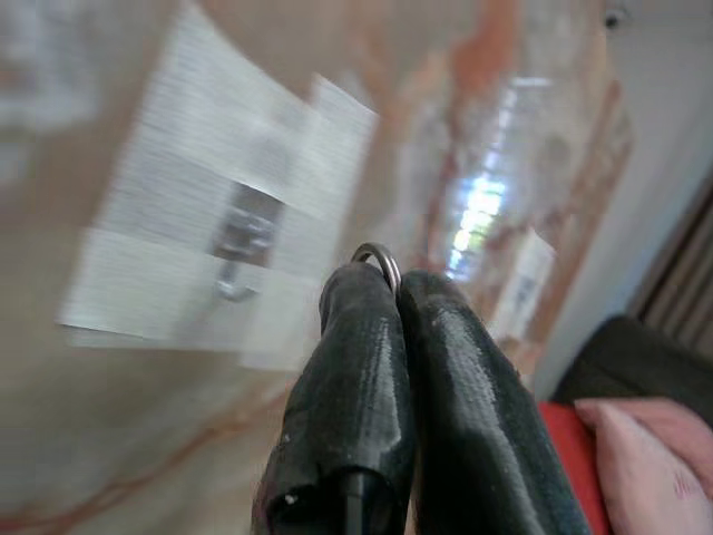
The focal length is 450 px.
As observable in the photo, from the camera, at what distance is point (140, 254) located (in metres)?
0.125

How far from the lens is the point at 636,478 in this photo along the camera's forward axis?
2.612 ft

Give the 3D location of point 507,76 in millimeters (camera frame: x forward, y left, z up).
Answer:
(243, -83, 100)

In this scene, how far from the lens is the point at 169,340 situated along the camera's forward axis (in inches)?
5.62

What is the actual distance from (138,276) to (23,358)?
33mm

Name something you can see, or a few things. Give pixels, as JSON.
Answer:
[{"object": "metal key ring", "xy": [379, 259]}]

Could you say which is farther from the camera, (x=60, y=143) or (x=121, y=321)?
(x=121, y=321)

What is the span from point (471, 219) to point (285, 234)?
0.144 meters

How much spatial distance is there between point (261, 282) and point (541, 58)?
22.1cm

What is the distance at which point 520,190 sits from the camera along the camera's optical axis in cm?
31.0

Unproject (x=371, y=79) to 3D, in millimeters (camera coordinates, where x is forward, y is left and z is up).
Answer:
(168, -7, 67)

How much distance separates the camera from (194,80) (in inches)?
4.73

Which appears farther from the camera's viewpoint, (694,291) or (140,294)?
(694,291)

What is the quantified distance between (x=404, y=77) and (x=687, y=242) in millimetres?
1142

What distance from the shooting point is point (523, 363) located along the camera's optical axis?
46.8 centimetres

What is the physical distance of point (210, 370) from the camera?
161mm

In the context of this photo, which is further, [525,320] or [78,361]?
[525,320]

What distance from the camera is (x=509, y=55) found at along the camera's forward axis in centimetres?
23.7
